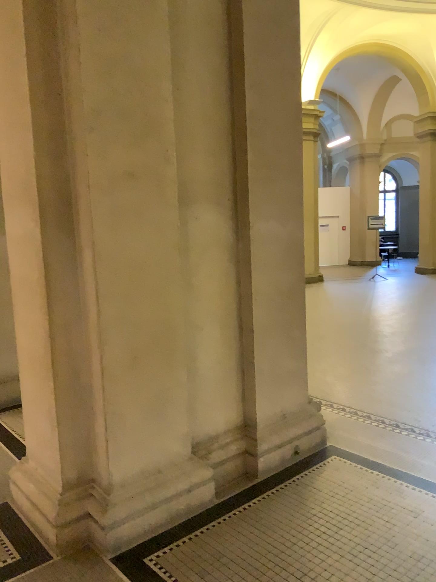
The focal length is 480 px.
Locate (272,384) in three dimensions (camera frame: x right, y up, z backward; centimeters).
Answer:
(38, -68, -329)

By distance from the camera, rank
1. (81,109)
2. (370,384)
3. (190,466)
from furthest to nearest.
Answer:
(370,384), (190,466), (81,109)

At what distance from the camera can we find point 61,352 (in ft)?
8.12

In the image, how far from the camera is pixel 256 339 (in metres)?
3.12

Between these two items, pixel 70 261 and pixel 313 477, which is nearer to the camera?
pixel 70 261

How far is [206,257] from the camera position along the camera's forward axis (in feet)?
9.71

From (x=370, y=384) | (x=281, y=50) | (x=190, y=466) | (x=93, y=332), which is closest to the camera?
(x=93, y=332)

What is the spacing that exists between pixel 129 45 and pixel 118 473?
85.4 inches

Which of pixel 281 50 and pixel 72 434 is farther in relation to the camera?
pixel 281 50

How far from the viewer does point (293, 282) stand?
131 inches

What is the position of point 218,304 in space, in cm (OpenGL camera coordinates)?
(1, -13, -305)

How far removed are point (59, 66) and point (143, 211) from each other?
2.58ft

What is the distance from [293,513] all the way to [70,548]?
1.19 meters

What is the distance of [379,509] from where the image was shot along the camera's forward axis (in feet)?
8.84

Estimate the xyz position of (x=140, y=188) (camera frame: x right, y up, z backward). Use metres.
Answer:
(-0.39, 0.50, -2.50)

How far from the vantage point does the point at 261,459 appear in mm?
3125

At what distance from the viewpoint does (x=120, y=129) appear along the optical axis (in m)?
2.41

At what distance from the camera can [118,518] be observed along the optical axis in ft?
8.02

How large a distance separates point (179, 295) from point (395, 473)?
1795 mm

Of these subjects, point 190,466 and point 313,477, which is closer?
point 190,466

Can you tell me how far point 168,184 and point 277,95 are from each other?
1.02m

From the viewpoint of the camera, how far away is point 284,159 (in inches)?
124

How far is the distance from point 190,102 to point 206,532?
7.83 feet
